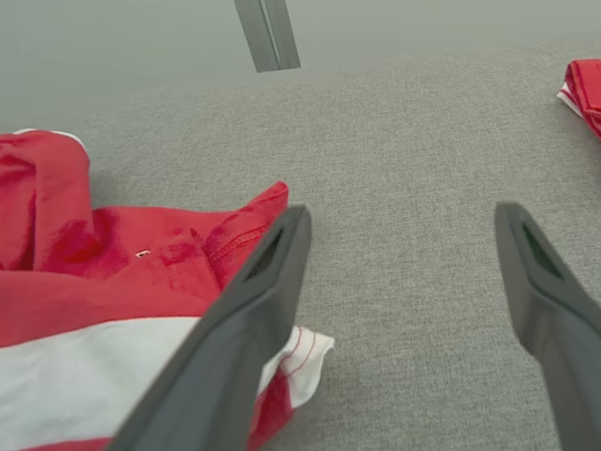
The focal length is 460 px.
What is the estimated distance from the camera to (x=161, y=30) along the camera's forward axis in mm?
753

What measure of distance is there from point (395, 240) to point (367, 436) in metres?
0.097

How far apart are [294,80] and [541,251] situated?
14.77 inches

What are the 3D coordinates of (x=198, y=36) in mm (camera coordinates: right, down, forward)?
(-162, -303, 751)

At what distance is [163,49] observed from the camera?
2.542 feet

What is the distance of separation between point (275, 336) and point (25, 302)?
162mm

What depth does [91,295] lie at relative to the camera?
210mm

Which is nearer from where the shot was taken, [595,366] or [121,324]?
[595,366]

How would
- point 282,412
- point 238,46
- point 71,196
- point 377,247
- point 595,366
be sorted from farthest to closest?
point 238,46, point 71,196, point 377,247, point 282,412, point 595,366

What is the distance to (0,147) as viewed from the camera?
0.993 ft

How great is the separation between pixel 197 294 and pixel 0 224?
0.425ft

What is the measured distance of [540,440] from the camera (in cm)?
16.7

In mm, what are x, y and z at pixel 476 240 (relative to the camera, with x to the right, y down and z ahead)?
(91, 9, 232)

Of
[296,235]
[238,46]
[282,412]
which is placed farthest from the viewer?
[238,46]

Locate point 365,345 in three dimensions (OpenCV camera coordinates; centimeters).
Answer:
(2.9, 5.3, 20.9)

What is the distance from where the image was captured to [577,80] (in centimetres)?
26.7

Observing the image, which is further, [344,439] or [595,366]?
[344,439]

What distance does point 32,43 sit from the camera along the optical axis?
0.799 metres

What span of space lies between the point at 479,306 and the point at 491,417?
0.161ft

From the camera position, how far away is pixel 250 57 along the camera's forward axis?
765 mm

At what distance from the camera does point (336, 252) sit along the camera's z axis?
0.249 metres

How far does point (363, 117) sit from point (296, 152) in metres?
0.061
